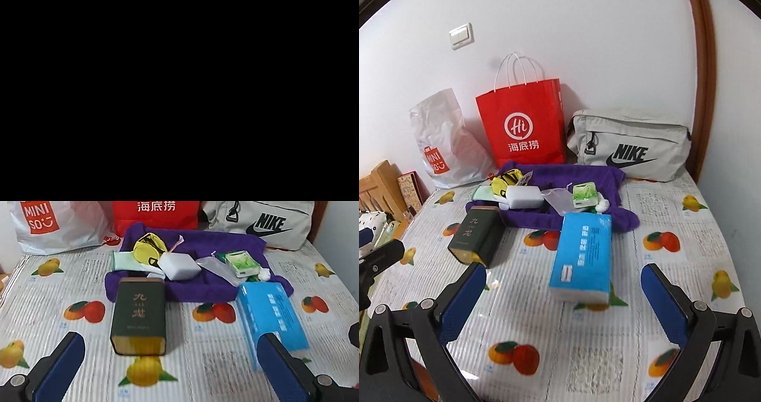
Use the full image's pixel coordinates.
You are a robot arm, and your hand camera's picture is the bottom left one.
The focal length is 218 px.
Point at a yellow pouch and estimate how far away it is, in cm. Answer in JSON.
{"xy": [147, 247], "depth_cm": 43.1}
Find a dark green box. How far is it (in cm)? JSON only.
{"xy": [138, 315], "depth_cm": 31.3}
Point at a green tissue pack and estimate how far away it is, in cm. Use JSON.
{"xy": [241, 263], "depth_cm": 45.2}
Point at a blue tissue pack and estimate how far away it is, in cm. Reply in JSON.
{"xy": [272, 311], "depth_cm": 33.1}
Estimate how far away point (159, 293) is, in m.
0.348
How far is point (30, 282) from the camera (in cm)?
43.1
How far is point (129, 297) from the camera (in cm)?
33.9
